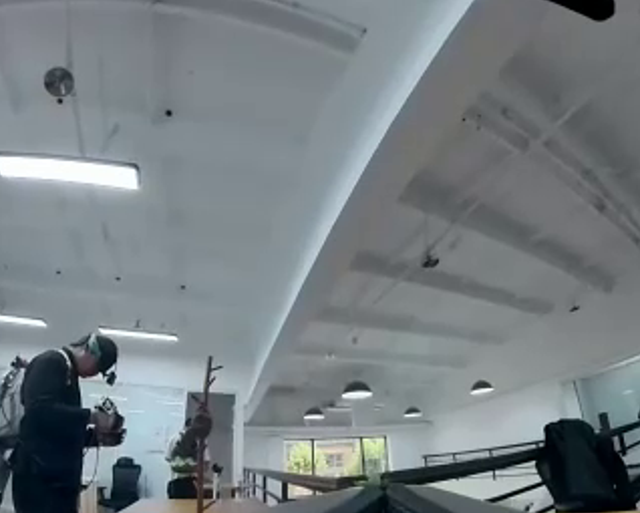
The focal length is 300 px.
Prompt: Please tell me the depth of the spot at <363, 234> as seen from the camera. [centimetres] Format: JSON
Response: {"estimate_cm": 153.4}

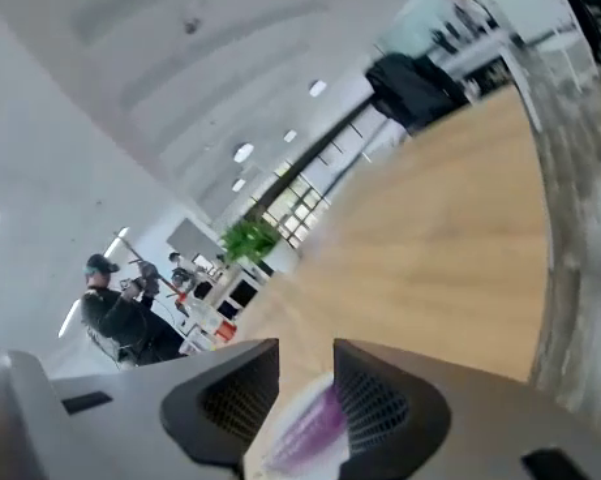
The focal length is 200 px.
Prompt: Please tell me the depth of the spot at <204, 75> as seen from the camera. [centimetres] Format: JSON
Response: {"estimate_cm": 275.4}

